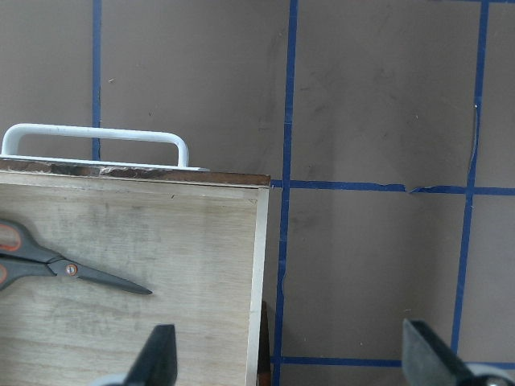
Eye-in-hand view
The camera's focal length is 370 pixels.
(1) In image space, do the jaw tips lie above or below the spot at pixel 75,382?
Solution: above
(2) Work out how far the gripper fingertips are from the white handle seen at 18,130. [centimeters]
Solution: 30.5
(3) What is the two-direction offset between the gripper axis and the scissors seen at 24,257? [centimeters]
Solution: left by 23.9 / down by 2.4
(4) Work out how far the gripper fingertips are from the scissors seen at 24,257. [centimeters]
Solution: 30.9
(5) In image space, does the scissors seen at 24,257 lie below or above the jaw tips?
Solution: above
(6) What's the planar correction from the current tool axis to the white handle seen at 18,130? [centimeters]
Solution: left by 22.8 / up by 9.6
